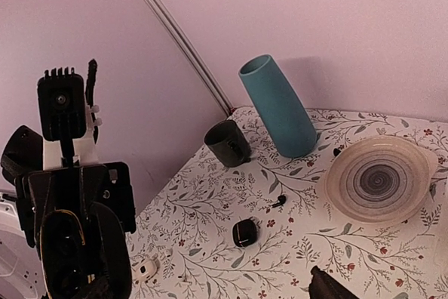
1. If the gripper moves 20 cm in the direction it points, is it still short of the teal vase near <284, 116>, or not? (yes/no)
Yes
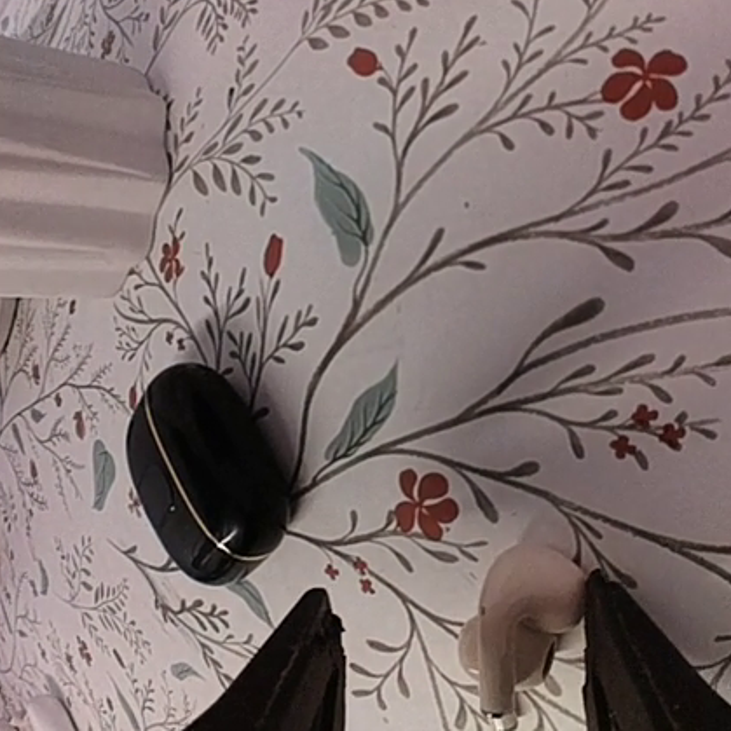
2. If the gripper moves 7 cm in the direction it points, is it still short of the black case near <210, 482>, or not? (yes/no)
No
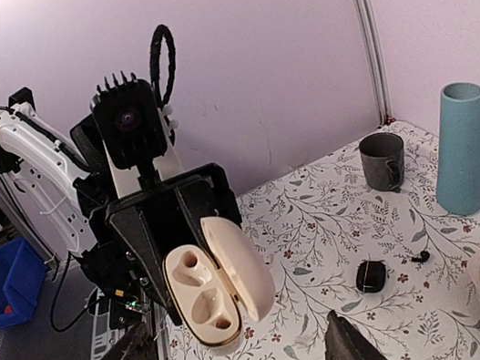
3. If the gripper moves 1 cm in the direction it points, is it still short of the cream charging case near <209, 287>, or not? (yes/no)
Yes
